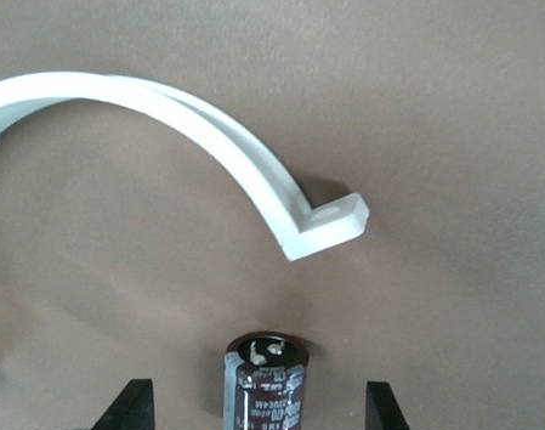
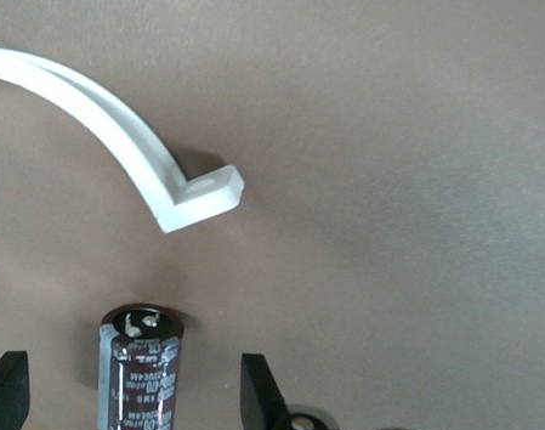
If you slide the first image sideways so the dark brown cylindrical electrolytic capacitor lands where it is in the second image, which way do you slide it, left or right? left
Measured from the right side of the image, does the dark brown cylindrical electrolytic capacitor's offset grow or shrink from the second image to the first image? shrink
